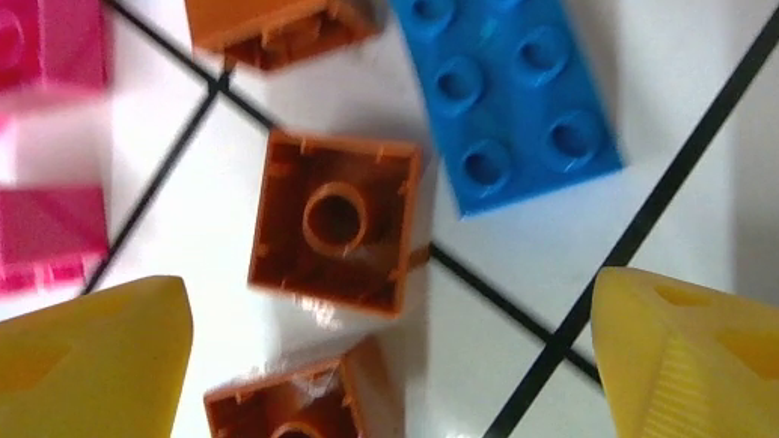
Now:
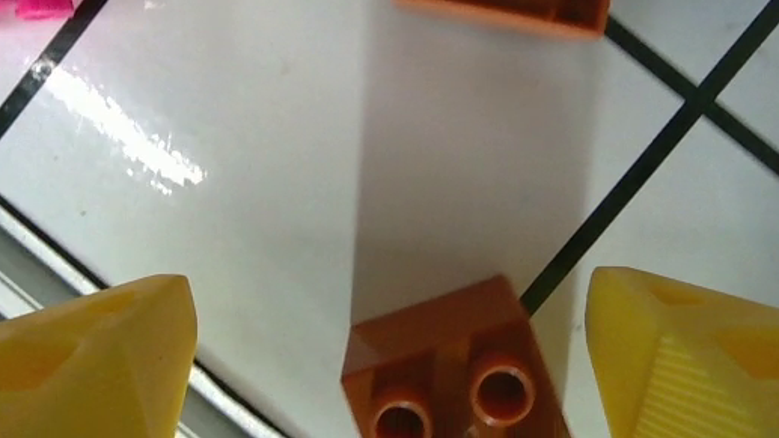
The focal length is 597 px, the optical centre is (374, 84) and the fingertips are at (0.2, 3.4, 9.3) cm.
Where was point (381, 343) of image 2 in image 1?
out of view
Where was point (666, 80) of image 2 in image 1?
[528, 326]
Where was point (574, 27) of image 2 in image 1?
[376, 310]
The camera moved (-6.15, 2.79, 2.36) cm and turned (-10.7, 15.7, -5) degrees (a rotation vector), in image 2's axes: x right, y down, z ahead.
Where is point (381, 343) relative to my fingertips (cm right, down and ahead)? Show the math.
Match in image 1: out of view, so can't triangulate
Depth by eye ~ 9.7 cm
Right of the camera = (x - centre x) * depth / focal length = (381 - 374) * 9.7 / 597 = 0.1 cm
Down from the camera = (y - centre y) * depth / focal length = (343 - 84) * 9.7 / 597 = 4.2 cm
Offset = (right, down, depth) - fingertips = (0.1, 4.2, 9.7) - (0.2, 3.4, 9.3) = (-0.1, 0.8, 0.4) cm
Between the fingers? yes
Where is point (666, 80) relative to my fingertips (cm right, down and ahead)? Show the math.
Match in image 1: (528, 326)
Lens distortion: small
Without the rotation = (528, 326) rotated by (10.7, -15.7, 5) degrees = (342, 203)
Parallax in x = 342 - 666 = -324 px
Pixels from centre = 342 - 374 = -32 px
Depth = (focal length * move right - pixels from centre * move ahead) / parallax = (597 * (-6.15) - (-32) * 2.36) / (-324) = (-3671.55 - (-75.52)) / (-324) = -3596.03 / (-324) = 11.1 cm
Right of the camera = (x - centre x) * depth / focal length = (666 - 374) * 11.1 / 597 = 5.4 cm
Down from the camera = (y - centre y) * depth / focal length = (80 - 84) * 11.1 / 597 = -0.1 cm
Offset = (right, down, depth) - fingertips = (5.4, -0.1, 11.1) - (0.2, 3.4, 9.3) = (5.2, -3.5, 1.8) cm
Between the fingers? no
